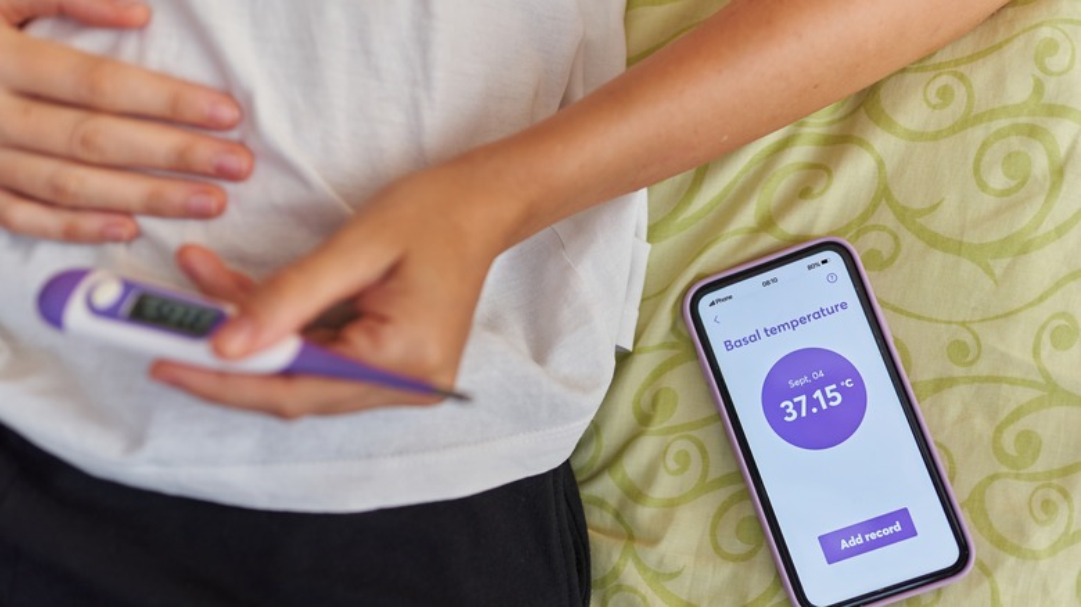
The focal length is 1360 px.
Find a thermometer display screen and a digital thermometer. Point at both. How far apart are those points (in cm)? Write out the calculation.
Thermometer display screen: pixel (175, 315), depth ≈ 40.1 cm
Digital thermometer: pixel (187, 330), depth ≈ 40.0 cm
Offset across the image ≈ 0.6 cm
Depth offset = 40.1 - 40.0 = 0.1 cm
Distance = √(offset across the image² + depth offset²) = √(0.6² + 0.1²) = 0.6 cm
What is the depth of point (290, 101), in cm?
50.0
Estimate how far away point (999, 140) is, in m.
0.598
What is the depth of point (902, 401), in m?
0.594
